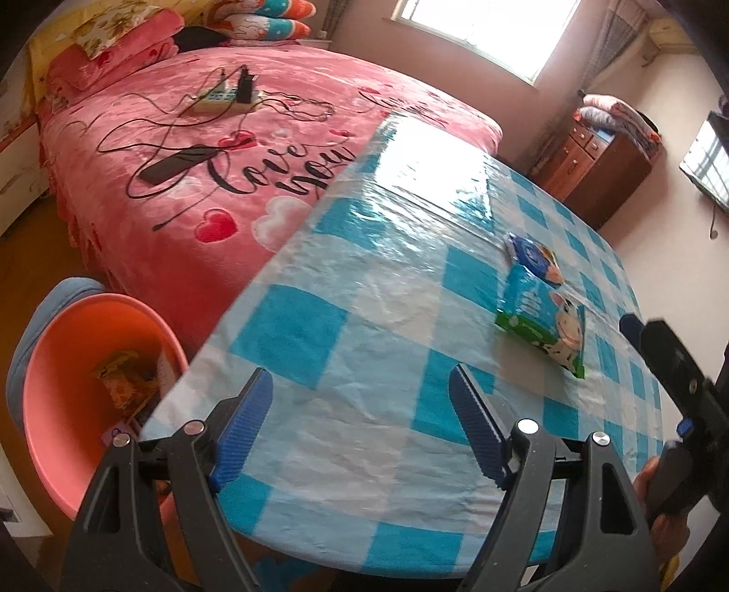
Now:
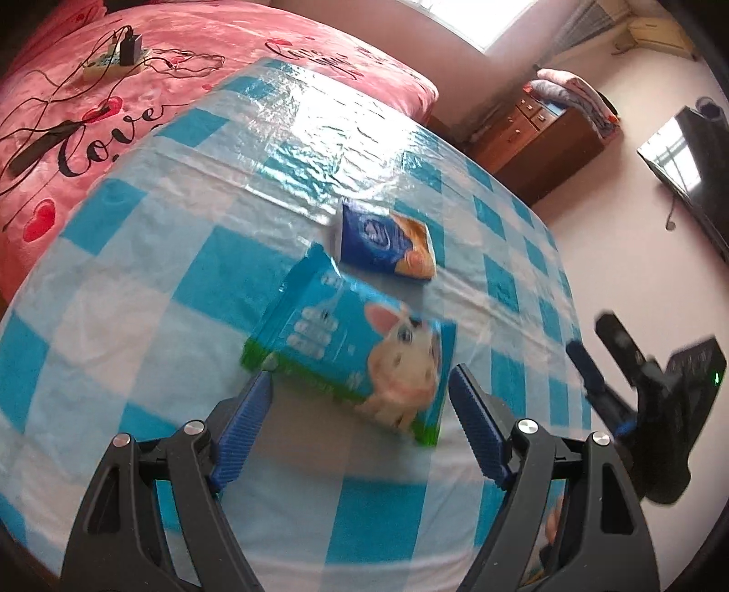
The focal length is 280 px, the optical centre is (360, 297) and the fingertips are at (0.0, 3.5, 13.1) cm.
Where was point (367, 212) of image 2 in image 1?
[524, 241]
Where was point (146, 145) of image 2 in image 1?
[365, 179]
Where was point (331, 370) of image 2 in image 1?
[542, 323]
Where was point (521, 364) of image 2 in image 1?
[612, 348]
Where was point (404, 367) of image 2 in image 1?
[568, 326]
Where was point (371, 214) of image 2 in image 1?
[526, 243]
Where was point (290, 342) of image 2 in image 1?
[522, 308]
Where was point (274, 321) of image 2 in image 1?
[509, 299]
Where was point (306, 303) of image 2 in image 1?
[523, 290]
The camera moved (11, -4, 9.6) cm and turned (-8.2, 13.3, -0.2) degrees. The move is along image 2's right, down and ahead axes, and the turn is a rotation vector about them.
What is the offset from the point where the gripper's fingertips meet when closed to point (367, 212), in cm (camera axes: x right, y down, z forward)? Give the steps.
Match in image 1: (524, 241)
Lens distortion: too large to triangulate
Estimated depth ≈ 19.0 cm
Right of the camera ≈ 0.5 cm
Down from the camera ≈ -6.0 cm
Offset = (right, down, depth) - fingertips = (0.5, -6.0, 19.0) - (0.0, 3.5, 13.1) = (0.5, -9.5, 5.9) cm
Would the fingertips close on that exact spot? no
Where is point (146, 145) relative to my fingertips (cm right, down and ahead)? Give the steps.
Match in image 1: (365, 179)
Lens distortion: too large to triangulate
Estimated depth ≈ 14.3 cm
Right of the camera ≈ -16.5 cm
Down from the camera ≈ -11.7 cm
Offset = (right, down, depth) - fingertips = (-16.5, -11.7, 14.3) - (0.0, 3.5, 13.1) = (-16.5, -15.2, 1.2) cm
Would the fingertips close on that exact spot? no
